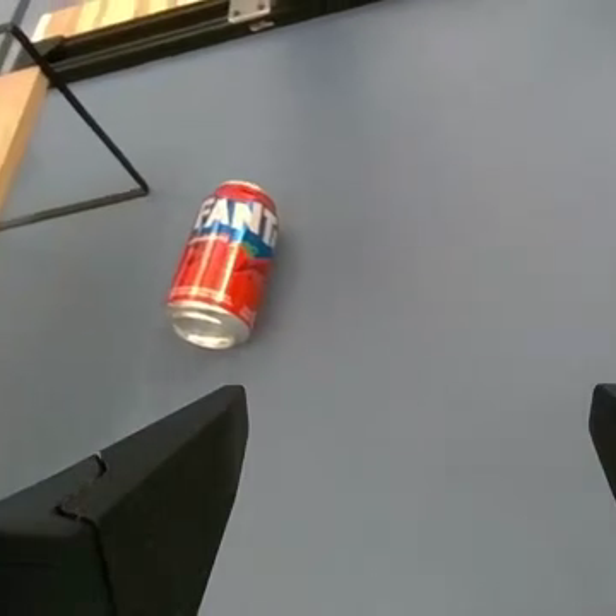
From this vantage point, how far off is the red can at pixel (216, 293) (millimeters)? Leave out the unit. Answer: 381
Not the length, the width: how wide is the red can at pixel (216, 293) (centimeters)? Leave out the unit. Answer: 5.9
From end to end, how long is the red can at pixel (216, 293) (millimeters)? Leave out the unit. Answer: 129
